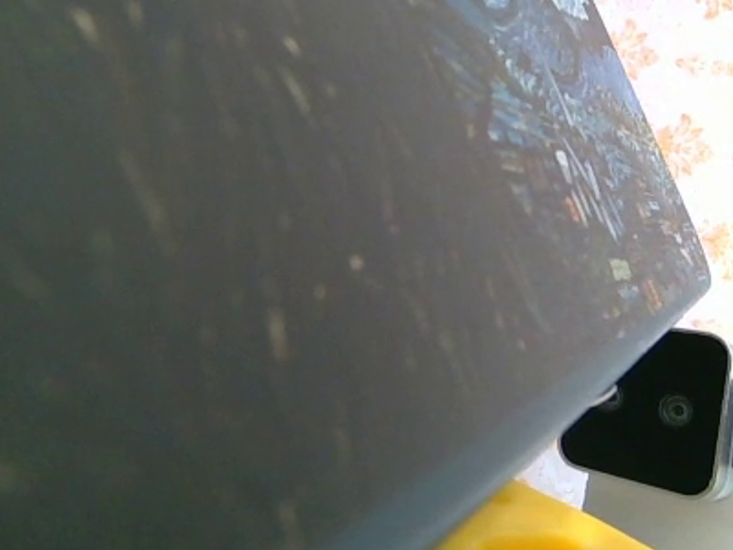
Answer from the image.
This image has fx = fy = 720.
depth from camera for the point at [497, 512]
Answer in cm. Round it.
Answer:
8
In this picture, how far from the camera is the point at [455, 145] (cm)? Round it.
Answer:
9
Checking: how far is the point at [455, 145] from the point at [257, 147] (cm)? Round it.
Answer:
3
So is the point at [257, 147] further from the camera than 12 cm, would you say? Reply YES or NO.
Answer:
NO
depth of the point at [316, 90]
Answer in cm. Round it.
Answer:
7
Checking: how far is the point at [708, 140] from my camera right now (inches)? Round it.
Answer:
24
